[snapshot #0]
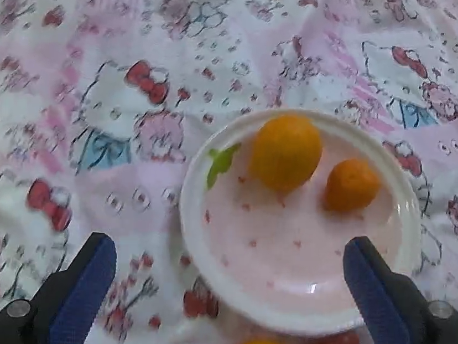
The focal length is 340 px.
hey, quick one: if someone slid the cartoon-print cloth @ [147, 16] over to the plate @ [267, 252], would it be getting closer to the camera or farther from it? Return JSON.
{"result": "closer"}
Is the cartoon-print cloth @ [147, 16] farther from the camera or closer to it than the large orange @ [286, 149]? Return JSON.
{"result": "farther"}
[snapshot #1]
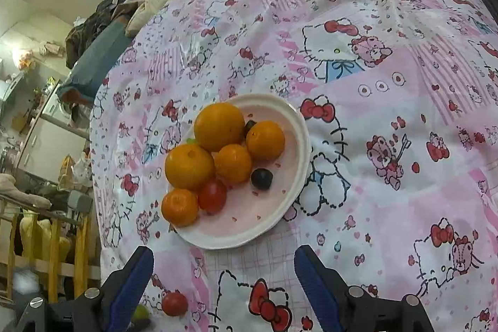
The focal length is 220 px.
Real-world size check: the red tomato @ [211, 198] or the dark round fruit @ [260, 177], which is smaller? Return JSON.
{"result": "dark round fruit"}
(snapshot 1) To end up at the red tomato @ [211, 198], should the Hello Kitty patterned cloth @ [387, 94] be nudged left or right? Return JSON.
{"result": "left"}
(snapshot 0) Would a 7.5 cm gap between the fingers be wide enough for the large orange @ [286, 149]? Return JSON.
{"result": true}
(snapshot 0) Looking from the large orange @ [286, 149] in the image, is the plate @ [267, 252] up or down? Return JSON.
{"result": "down"}
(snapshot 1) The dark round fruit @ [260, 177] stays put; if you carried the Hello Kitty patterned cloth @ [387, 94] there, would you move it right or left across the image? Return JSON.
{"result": "left"}
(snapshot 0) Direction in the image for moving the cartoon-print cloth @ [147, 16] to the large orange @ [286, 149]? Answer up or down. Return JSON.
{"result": "down"}
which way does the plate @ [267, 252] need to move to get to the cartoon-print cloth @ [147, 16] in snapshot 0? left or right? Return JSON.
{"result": "left"}
